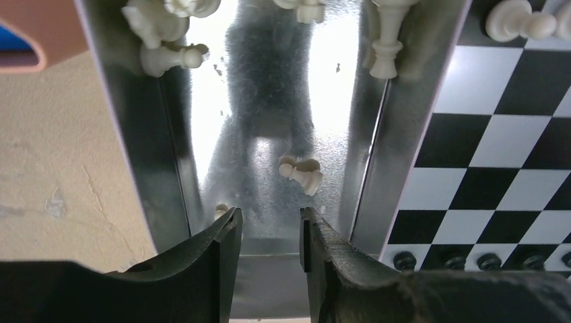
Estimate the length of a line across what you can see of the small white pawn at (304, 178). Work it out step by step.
True size ≈ 2.6 cm
Opposite edges: (279, 166), (319, 185)
Apparent size = √((319 − 279)² + (185 − 166)²) = 44 px
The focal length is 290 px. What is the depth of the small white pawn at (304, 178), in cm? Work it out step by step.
Depth = focal length × true size / apparent size = 290 × 2.6 / 44 = 17.1 cm
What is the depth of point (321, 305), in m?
0.080
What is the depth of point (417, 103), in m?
0.114
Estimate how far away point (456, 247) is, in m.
0.201
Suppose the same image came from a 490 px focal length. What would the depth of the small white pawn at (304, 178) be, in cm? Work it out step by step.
Depth = focal length × true size / apparent size = 490 × 2.6 / 44 = 29.0 cm
